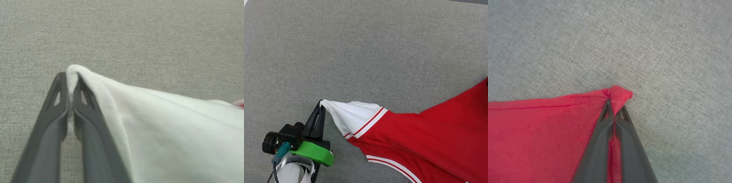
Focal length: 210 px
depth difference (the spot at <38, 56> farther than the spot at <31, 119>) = 40 mm
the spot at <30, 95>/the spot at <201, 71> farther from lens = The spot at <201, 71>
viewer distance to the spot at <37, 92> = 169 mm
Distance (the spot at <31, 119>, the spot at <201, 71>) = 173 mm
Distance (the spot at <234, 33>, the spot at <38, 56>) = 249 mm
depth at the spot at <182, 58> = 241 mm
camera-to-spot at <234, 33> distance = 302 mm
